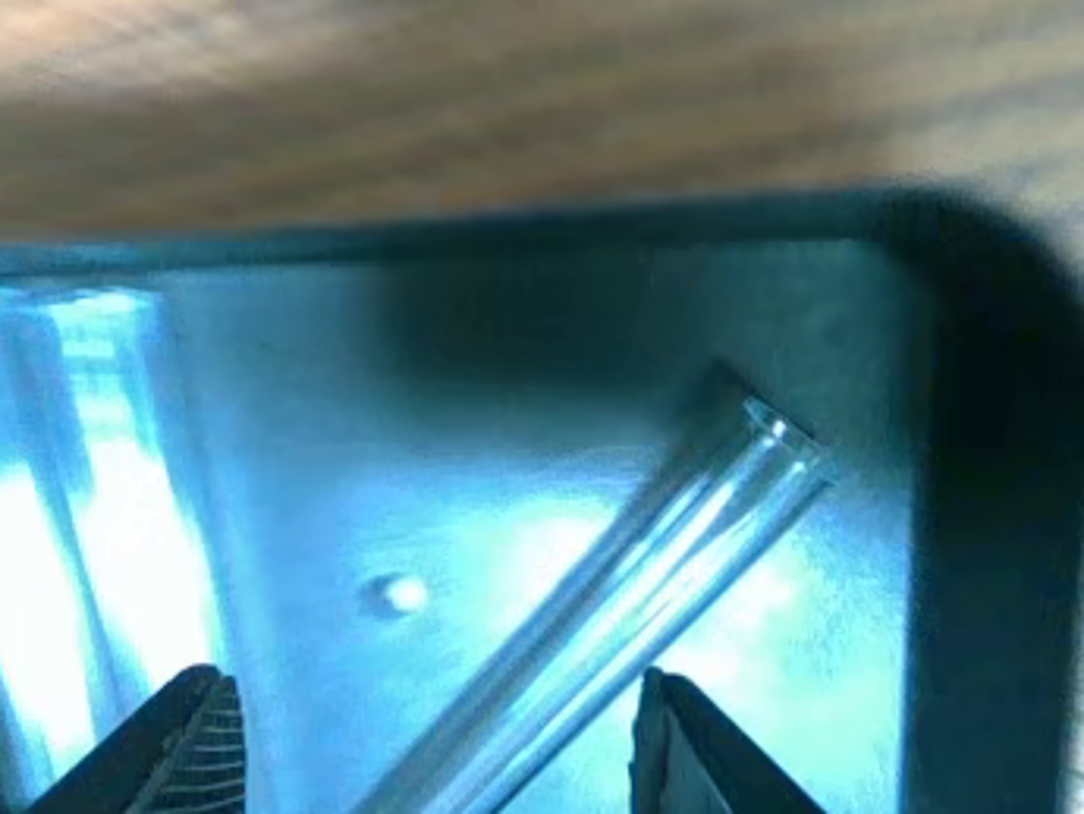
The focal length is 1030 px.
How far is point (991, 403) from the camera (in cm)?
13.3
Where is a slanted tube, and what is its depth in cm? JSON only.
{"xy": [601, 620], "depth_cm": 16.8}
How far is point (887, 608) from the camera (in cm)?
15.6
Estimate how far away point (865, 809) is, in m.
0.16
